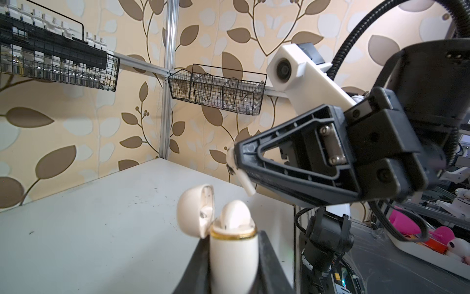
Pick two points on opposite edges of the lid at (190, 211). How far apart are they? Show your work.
Physical size ~ 1.9 cm
Opposite edges: (176, 211), (214, 211)
Apparent size = 214 - 176 = 38 px
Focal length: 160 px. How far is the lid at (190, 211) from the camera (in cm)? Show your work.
Distance from the camera = focal length * physical size / apparent size = 160 * 1.9 / 38 = 8.0 cm
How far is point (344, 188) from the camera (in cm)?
11.0
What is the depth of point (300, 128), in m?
0.117
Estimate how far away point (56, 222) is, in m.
0.408
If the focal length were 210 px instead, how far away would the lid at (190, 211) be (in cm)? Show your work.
Distance from the camera = focal length * physical size / apparent size = 210 * 1.9 / 38 = 10.5 cm
